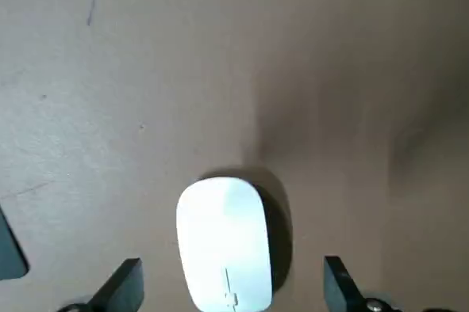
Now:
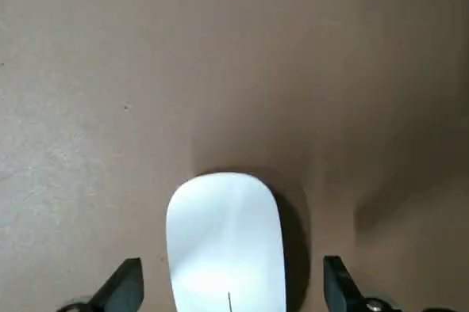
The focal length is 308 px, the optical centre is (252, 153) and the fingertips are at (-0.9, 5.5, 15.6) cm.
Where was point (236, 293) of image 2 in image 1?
[232, 269]
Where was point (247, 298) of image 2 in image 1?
[241, 274]
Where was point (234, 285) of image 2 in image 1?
[230, 263]
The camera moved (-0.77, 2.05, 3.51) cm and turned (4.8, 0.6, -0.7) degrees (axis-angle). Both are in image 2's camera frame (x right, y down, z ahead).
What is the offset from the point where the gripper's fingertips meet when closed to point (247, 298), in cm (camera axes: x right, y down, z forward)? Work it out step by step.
In image 1: (241, 274)
Lens distortion: small
With the camera's turn undone = (241, 274) rotated by (-4.8, -0.6, 0.7) degrees = (236, 305)
Parallax in x = 236 - 247 = -11 px
Pixels from centre = 236 - 252 = -16 px
Depth = (focal length · move right - pixels from centre · move ahead) / parallax = (308 · (-0.77) - (-16) · 3.51) / (-11) = (-237.16 - (-56.16)) / (-11) = -181 / (-11) = 16.5 cm
Right of the camera = (x - centre x) · depth / focal length = (247 - 252) · 16.5 / 308 = -0.3 cm
Down from the camera = (y - centre y) · depth / focal length = (298 - 153) · 16.5 / 308 = 7.8 cm
From the fingertips = (right, down, depth) - fingertips = (-0.3, 7.8, 16.5) - (-0.9, 5.5, 15.6) = (0.6, 2.3, 0.9) cm
If I closed now, would that point be between the fingertips? no
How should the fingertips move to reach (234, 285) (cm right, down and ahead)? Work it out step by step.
In image 1: (230, 263)
Lens distortion: small, but there's too little parallax to triangulate reliably
Depth by eye ≈ 15.6 cm
Right of the camera = (x - centre x) · depth / focal length = (234 - 252) · 15.6 / 308 = -0.9 cm
Down from the camera = (y - centre y) · depth / focal length = (285 - 153) · 15.6 / 308 = 6.7 cm
From the fingertips = (right, down, depth) - fingertips = (-0.9, 6.7, 15.6) - (-0.9, 5.5, 15.6) = (0.0, 1.2, 0.0) cm
If I closed now, would that point be between the fingertips? maybe
